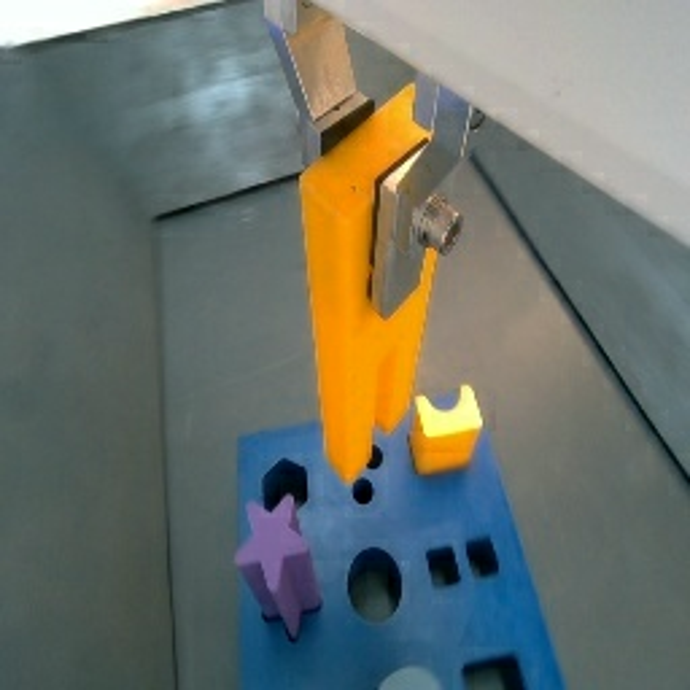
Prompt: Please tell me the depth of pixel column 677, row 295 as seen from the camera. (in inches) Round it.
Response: 17 in

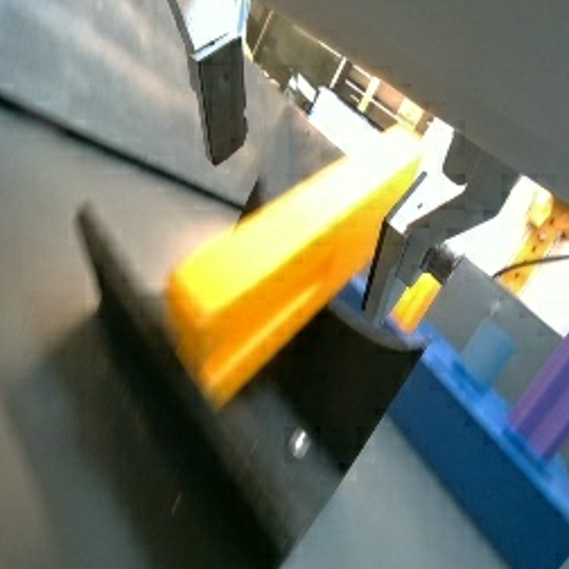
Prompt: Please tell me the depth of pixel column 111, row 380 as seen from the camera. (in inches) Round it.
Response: 6 in

